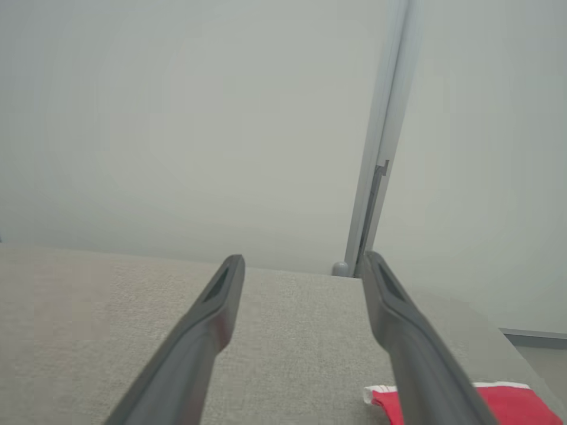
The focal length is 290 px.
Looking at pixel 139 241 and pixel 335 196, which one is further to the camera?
pixel 139 241

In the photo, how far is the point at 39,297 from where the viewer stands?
0.323 meters

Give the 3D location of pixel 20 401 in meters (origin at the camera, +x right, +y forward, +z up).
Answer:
(-0.199, 0.208, -0.142)

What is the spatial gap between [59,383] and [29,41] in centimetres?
72.7

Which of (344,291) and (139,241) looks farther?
(139,241)

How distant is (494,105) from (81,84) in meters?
0.875

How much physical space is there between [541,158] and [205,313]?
82.2 centimetres

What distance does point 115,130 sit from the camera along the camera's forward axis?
68.1 centimetres

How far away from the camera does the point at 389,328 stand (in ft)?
0.251

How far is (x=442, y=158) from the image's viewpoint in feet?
2.096

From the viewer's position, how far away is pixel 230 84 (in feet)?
2.060

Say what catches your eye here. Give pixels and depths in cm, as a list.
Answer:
- garment [511, 404]: 20.2 cm

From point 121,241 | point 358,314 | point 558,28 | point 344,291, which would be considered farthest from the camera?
point 121,241

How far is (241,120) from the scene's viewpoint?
2.133 ft

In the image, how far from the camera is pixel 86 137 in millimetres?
693

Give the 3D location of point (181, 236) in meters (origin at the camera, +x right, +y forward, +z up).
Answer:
(-0.265, 0.760, -0.065)

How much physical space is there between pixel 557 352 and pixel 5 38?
1.649 m

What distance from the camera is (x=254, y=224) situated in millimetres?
731
